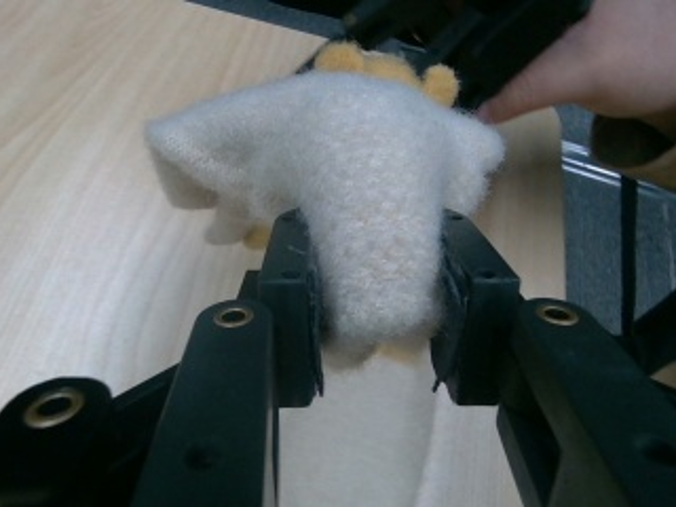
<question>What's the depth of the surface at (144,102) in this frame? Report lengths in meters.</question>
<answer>0.30 m, roughly.</answer>
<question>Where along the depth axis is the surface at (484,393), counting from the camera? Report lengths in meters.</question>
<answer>It's about 0.09 m away.</answer>
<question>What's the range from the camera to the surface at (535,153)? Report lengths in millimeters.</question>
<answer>332 mm, roughly.</answer>
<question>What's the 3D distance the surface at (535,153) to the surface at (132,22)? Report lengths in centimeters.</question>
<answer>That's roughly 31 cm.</answer>
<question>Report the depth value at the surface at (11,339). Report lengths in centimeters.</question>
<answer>23 cm from the camera.</answer>
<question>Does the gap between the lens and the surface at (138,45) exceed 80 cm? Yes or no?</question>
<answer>No</answer>
